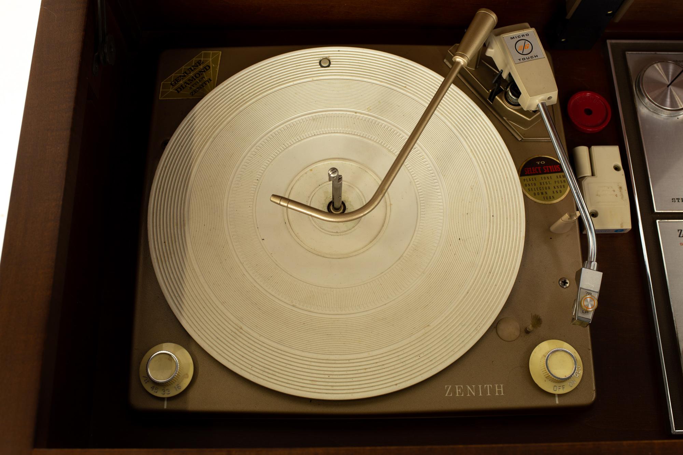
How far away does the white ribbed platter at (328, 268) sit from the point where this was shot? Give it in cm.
52.0 centimetres
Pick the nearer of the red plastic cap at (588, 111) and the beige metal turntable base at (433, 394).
the beige metal turntable base
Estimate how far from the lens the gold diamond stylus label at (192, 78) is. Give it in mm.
580 millimetres
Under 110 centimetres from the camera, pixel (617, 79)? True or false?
true
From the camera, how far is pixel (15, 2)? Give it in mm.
558 millimetres
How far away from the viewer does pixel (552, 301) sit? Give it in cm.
51.9 centimetres
